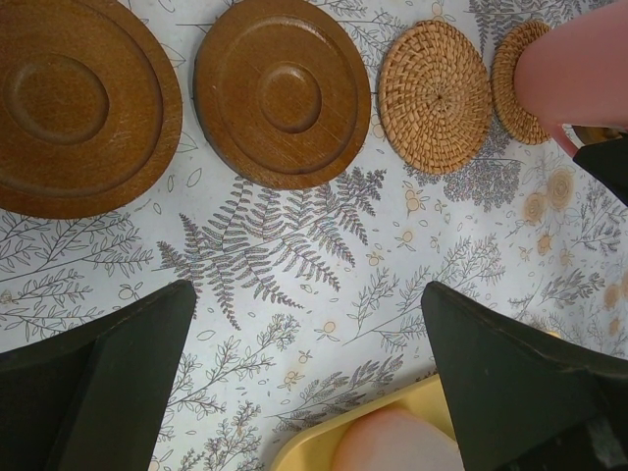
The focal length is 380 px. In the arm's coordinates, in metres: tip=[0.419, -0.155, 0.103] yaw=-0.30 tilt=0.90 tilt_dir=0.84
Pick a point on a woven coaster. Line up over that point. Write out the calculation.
Woven coaster: pixel (435, 87)
Spot straight below the gripper: (240, 260)
Offset right in the image ≈ 0.142 m
Offset up in the image ≈ 0.117 m
Image right, in the arm's axes = (cos(yaw), sin(yaw)) = (cos(-0.30), sin(-0.30)) = (0.955, -0.296)
Image up, in the arm's axes = (-sin(yaw), cos(yaw)) = (0.296, 0.955)
Move = offset right × image right + offset up × image up = 0.142 × (0.955, -0.296) + 0.117 × (0.296, 0.955) = (0.170, 0.070) m
Goal = tip + move = (0.419, -0.155) + (0.170, 0.070) = (0.589, -0.085) m
Distance to move = √(0.170² + 0.070²) = 0.184 m
Lined up already (within 0.02 m)? 0.184 ≥ 0.02, so no
